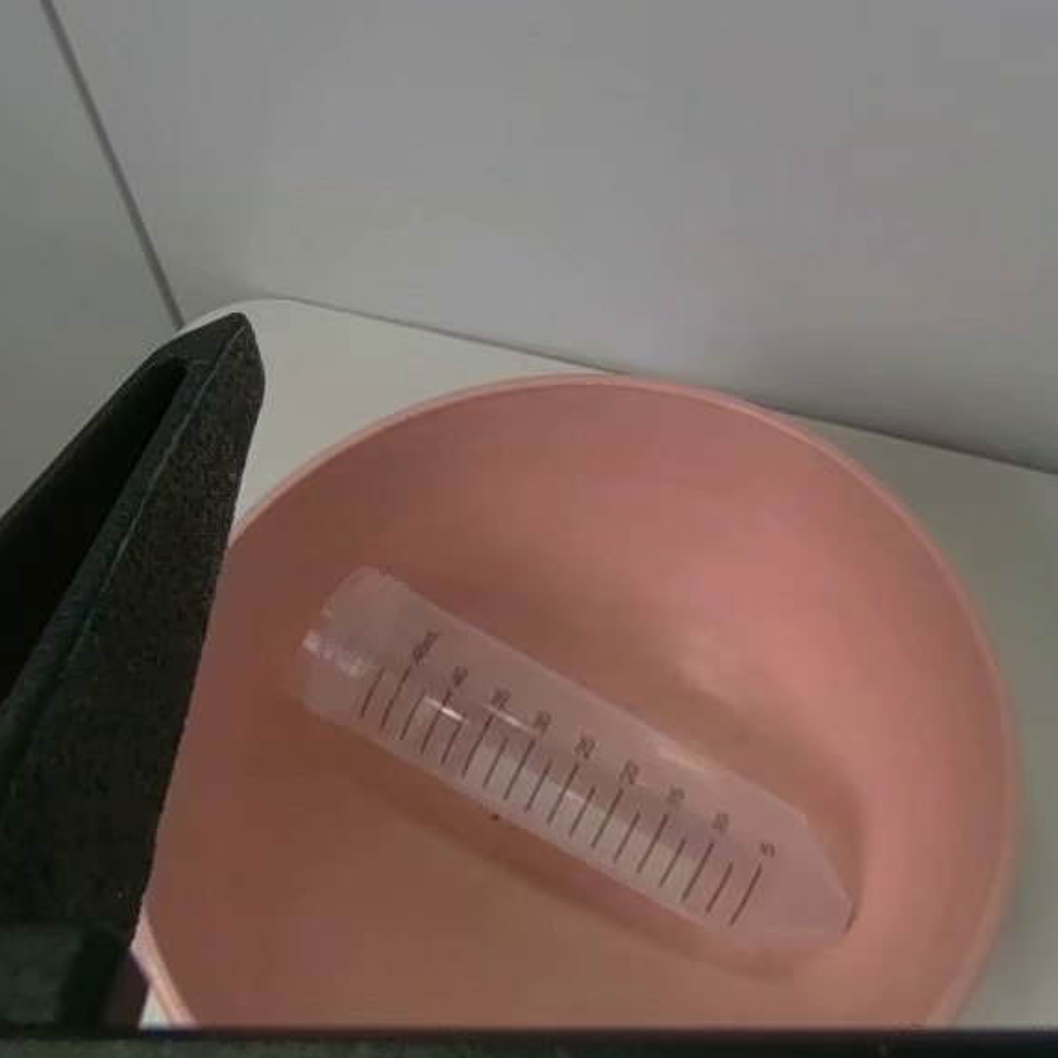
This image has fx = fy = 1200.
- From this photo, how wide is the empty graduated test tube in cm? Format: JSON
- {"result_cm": 2.9}
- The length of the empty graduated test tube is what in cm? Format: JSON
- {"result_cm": 12.0}
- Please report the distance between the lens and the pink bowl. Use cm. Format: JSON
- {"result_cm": 22.7}
